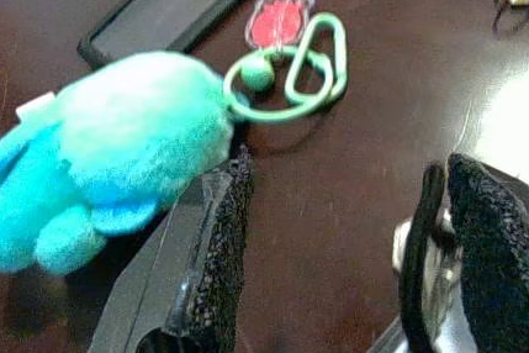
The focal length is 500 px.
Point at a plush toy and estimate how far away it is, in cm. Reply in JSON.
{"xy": [104, 157], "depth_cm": 16.6}
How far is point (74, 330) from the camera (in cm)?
18.0
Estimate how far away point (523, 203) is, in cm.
8.8
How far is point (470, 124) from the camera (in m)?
0.18
